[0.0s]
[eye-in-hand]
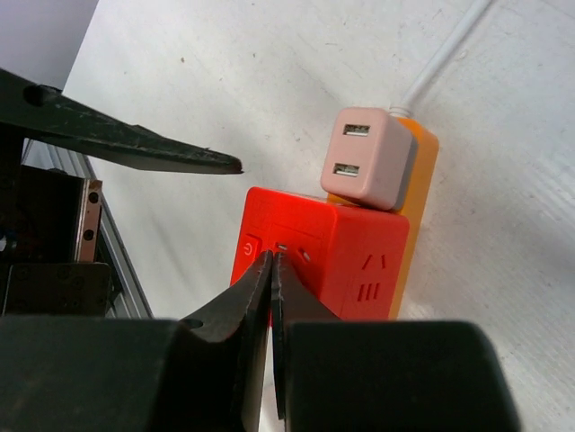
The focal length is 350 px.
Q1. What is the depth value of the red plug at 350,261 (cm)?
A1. 14.5

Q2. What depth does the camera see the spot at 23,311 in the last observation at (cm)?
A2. 15.1

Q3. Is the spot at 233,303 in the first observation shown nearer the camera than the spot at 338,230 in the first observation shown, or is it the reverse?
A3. spot at 233,303 in the first observation shown

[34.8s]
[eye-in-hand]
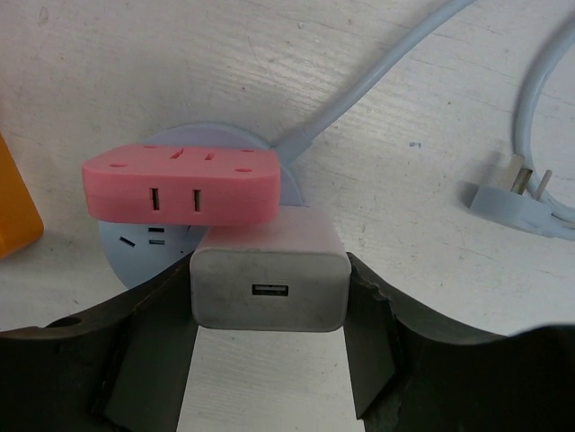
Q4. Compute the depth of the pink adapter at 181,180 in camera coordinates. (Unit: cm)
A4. 11.0

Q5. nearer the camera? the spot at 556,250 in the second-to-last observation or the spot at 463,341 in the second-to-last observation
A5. spot at 463,341 in the second-to-last observation

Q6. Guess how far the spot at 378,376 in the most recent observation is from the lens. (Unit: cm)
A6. 8.9

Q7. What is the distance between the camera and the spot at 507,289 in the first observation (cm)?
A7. 18.0

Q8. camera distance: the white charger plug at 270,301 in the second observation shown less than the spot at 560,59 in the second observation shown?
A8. Yes.

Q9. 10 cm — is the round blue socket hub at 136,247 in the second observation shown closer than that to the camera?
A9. No.

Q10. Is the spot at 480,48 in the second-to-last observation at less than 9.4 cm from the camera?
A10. No.

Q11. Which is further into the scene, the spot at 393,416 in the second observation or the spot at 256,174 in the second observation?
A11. spot at 256,174 in the second observation

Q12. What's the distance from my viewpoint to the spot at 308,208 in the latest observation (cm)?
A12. 18.1

